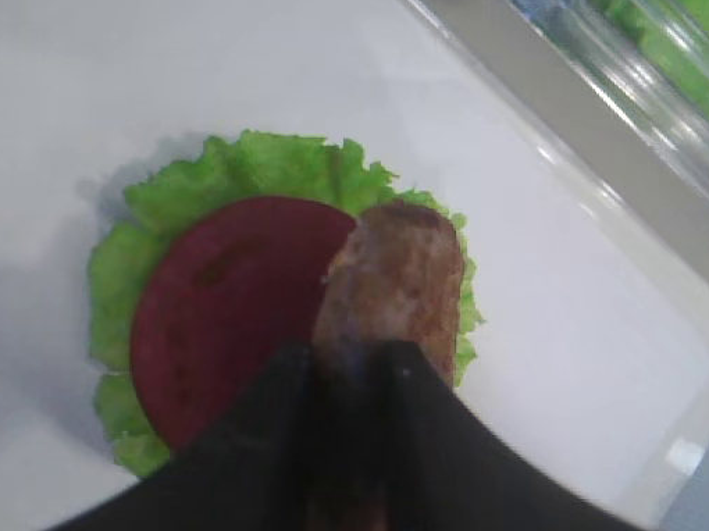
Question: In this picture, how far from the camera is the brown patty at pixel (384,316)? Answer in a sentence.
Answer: From the lens, the brown patty at pixel (384,316) is about 11.5 centimeters away.

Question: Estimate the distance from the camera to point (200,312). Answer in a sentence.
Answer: The depth at point (200,312) is 18.7 centimeters.

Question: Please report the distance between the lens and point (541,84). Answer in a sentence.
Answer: In camera coordinates, point (541,84) has a depth of 23.6 centimeters.

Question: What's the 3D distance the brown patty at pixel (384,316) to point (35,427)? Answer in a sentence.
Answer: A straight line from the brown patty at pixel (384,316) to point (35,427) would be 13.5 centimeters long.

